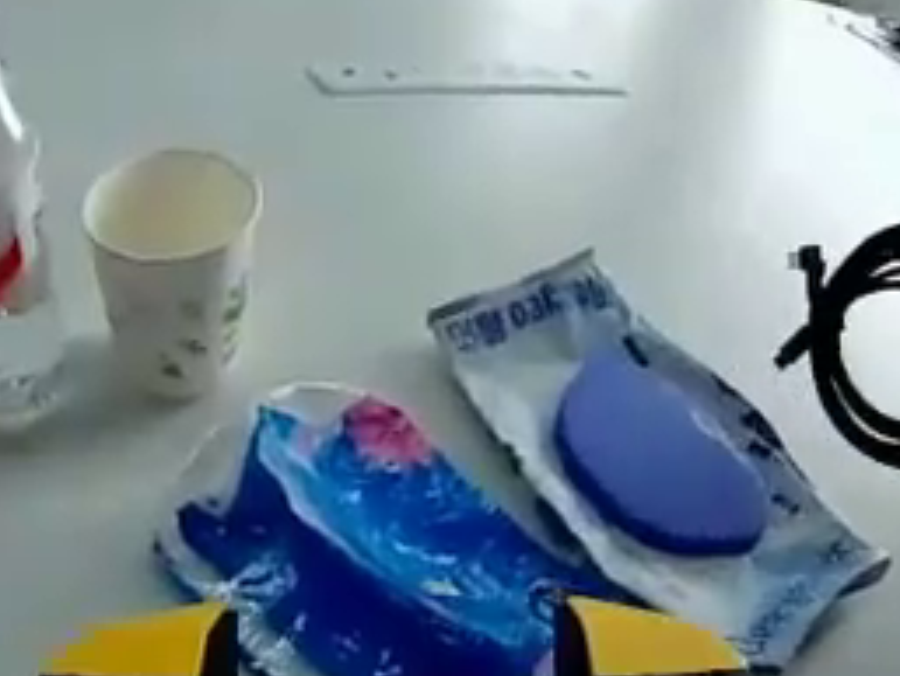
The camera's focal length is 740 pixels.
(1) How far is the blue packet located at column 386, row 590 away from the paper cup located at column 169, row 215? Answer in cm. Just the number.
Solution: 17.1
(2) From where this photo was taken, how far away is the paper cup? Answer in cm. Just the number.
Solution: 29.2
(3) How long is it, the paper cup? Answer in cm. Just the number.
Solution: 9.8
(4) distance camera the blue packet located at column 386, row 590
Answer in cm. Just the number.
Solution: 21.3
